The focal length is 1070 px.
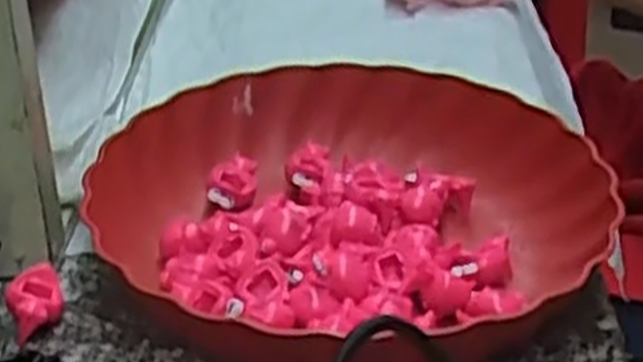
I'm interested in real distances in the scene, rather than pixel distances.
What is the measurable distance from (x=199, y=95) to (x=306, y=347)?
23.4cm

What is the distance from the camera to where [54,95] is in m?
0.652

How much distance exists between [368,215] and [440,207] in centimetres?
5.1

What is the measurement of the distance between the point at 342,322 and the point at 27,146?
16.9 cm

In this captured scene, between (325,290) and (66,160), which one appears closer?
(325,290)

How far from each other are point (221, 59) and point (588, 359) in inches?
17.11

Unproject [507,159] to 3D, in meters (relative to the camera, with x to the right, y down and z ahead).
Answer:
(0.100, -0.012, 0.578)

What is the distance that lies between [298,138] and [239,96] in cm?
4.3

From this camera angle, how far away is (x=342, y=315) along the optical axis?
458 millimetres

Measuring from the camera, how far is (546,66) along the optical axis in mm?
809

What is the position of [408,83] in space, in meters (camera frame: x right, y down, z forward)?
(0.051, -0.057, 0.627)

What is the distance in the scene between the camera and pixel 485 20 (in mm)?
861

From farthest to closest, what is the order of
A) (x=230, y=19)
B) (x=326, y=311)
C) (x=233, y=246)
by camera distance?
(x=230, y=19) → (x=233, y=246) → (x=326, y=311)

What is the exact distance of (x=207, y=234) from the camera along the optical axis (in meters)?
0.521

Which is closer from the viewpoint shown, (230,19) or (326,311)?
(326,311)

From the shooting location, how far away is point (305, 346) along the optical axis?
41.7 cm

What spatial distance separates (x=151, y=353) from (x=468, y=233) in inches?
7.68

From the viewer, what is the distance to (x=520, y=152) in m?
0.574

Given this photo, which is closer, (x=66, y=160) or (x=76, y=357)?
(x=76, y=357)

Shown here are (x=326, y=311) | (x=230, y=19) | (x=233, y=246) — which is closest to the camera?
(x=326, y=311)

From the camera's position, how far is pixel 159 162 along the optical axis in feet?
1.878

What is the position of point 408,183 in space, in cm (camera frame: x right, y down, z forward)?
(4.6, 0.1, 56.9)

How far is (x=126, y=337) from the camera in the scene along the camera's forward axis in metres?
0.491
